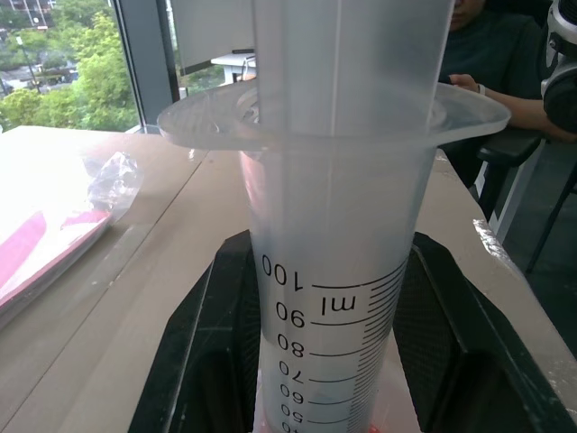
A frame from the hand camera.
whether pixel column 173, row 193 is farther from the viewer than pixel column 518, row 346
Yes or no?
yes

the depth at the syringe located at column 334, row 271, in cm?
6.4 centimeters

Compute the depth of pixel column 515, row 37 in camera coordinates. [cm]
86.0 centimeters

